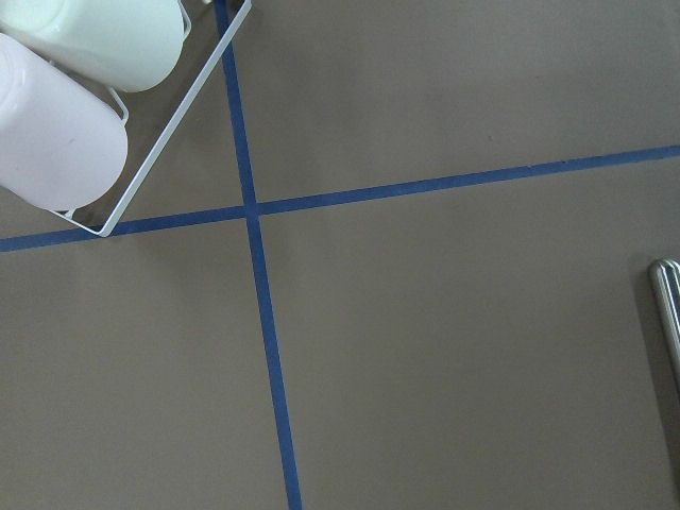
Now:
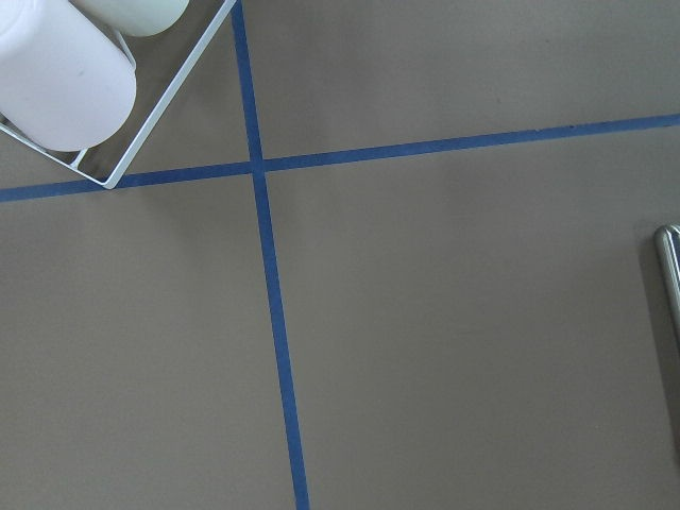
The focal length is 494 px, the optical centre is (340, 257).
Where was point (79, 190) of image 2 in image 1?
[74, 239]
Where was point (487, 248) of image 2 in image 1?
[481, 286]
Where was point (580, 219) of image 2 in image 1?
[574, 254]
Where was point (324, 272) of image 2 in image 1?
[319, 315]
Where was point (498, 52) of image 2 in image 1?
[488, 90]
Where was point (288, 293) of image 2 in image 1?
[283, 337]
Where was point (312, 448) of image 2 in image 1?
[311, 493]
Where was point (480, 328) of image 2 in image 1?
[477, 367]
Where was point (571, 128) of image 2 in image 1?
[562, 163]
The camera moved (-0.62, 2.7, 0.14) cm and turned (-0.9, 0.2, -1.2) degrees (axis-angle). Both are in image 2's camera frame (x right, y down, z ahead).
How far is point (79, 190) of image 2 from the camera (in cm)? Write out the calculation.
In image 1: (74, 239)
Lens distortion: small
Without the rotation = (74, 239) rotated by (0.9, -0.2, 1.2) degrees = (72, 226)
Disparity in y = 226 − 190 = 36 px
Pixels from centre = 226 − 257 = -31 px
Depth = (focal length × move down − pixels from centre × move ahead) ÷ disparity = (494 × 2.7 − (-31) × 0.14) ÷ 36 = (1333.8 − (-4.34)) ÷ 36 = 1338.14 ÷ 36 = 37.2 cm
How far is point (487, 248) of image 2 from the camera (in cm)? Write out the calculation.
In image 1: (481, 286)
Lens distortion: small
Without the rotation = (481, 286) rotated by (0.9, -0.2, 1.2) degrees = (478, 281)
Disparity in y = 281 − 248 = 33 px
Pixels from centre = 281 − 257 = 24 px
Depth = (focal length × move down − pixels from centre × move ahead) ÷ disparity = (494 × 2.7 − 24 × 0.14) ÷ 33 = (1333.8 − 3.36) ÷ 33 = 1330.44 ÷ 33 = 40.3 cm
